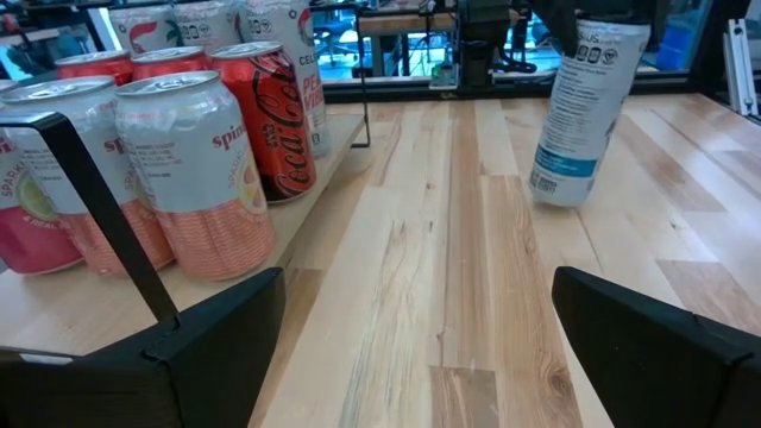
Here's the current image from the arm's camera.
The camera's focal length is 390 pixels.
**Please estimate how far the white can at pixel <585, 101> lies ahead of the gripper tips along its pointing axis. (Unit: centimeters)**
23.1 cm

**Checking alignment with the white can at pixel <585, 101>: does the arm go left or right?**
right

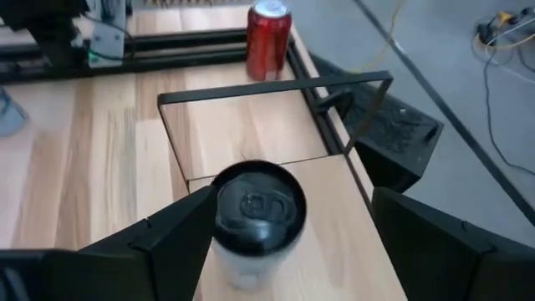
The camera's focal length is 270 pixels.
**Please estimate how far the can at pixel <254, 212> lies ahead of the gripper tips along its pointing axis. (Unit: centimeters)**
2.6 cm

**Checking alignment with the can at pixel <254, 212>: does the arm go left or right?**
left

